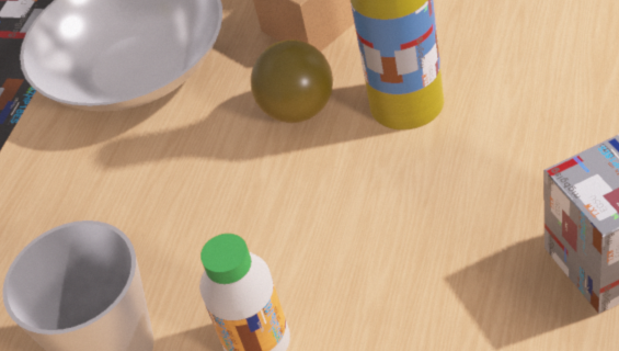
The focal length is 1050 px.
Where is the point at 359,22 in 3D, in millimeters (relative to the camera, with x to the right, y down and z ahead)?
(37, -111, 764)

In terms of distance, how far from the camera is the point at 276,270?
0.762 metres

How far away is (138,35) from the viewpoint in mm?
961

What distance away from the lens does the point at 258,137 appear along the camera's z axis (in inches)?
33.61

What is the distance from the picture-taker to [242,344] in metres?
0.688

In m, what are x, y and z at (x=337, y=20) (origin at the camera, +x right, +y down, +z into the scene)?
(0.025, -0.134, 0.906)

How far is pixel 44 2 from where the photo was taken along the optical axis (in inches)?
82.98

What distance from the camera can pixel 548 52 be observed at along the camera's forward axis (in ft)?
2.826

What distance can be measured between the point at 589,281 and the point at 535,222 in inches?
3.13

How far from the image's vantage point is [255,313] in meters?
0.667

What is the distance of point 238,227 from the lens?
794 mm

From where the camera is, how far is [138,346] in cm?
70.5

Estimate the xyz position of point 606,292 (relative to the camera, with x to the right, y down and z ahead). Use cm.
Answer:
(18.9, 7.4, 67.8)
